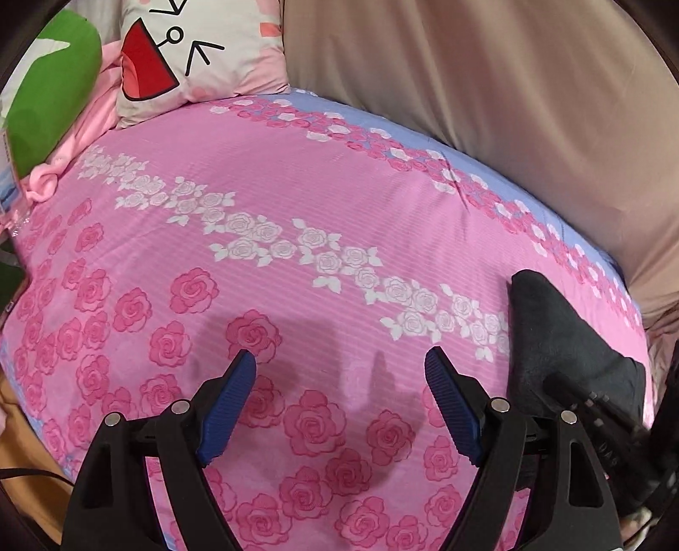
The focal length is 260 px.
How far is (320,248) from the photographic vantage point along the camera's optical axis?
22.3 cm

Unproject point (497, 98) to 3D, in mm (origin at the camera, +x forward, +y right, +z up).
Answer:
(311, 266, 305)

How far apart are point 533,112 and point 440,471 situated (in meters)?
0.509

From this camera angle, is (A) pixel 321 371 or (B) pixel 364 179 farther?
(B) pixel 364 179

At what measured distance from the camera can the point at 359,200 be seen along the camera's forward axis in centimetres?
27.6

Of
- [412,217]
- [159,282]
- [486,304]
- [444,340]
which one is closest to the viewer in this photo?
[159,282]

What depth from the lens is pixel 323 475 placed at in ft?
0.399

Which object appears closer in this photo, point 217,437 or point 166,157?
point 217,437

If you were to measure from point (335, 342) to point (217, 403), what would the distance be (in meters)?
0.109

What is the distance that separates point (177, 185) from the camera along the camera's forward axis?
0.755 feet

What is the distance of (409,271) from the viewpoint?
9.11 inches

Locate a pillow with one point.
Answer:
[191, 54]

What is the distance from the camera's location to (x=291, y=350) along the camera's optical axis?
0.542ft

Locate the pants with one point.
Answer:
(561, 348)

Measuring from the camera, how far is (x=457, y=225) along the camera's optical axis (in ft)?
0.979

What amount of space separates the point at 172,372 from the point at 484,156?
591mm

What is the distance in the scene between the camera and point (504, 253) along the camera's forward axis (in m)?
0.295

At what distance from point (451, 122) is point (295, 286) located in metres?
0.452

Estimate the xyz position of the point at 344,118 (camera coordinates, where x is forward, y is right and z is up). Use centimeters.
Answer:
(42.6, 0.9, 29.2)
